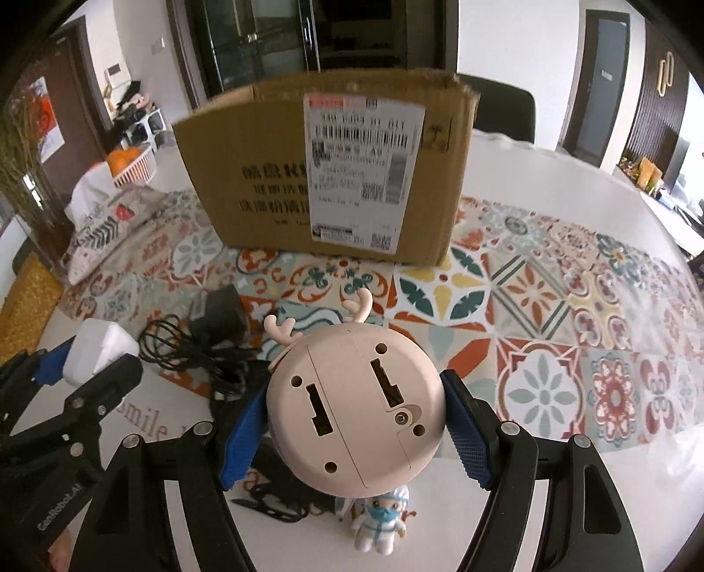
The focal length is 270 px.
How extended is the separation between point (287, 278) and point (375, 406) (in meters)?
0.182

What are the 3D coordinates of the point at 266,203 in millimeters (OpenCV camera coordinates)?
(-76, -84, 210)

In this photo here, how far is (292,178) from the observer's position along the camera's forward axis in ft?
0.608

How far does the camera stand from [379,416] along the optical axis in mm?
89

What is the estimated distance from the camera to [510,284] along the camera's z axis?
225mm

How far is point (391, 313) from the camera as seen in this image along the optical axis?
0.217 meters

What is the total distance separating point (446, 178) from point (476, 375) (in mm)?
141

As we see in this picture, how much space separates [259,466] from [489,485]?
0.140m

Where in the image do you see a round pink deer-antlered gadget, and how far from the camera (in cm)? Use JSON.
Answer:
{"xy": [354, 407], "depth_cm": 9.0}

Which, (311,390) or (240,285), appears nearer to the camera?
(311,390)

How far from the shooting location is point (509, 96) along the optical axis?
0.476m

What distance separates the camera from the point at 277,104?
136 mm

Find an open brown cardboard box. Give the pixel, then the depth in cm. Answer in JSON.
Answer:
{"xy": [326, 163], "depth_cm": 17.0}

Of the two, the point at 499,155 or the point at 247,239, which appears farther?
the point at 499,155

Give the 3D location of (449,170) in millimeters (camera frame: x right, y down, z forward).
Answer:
(61, -87, 156)

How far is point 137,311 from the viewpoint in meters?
0.239

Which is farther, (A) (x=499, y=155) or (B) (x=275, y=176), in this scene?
(A) (x=499, y=155)

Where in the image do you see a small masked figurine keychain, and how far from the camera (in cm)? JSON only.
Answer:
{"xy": [381, 524], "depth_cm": 11.4}

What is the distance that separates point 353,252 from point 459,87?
17.6 cm

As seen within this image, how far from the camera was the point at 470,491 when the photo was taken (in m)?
0.135
